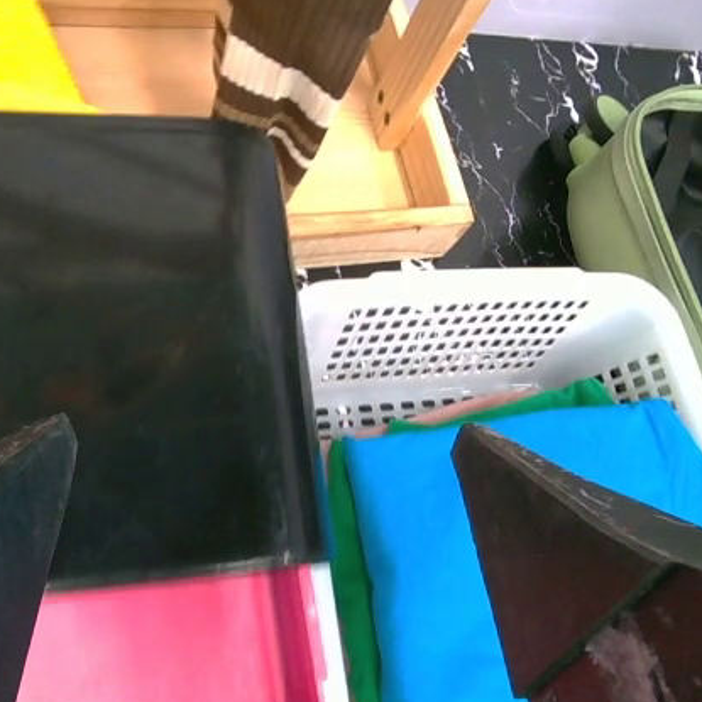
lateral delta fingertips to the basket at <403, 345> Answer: Probably 8.1 centimetres to the right.
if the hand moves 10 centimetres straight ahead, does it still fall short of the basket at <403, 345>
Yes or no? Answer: Yes
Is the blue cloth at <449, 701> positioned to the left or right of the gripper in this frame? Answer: For the blue cloth at <449, 701>, it's right.
